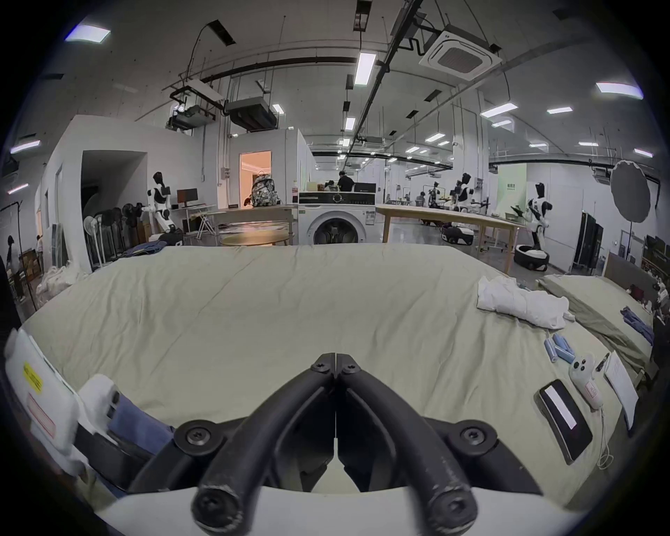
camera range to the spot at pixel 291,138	17.6 feet.
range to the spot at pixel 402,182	22.6 feet.
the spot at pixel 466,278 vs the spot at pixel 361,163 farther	The spot at pixel 361,163.
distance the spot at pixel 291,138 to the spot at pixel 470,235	18.9 feet.
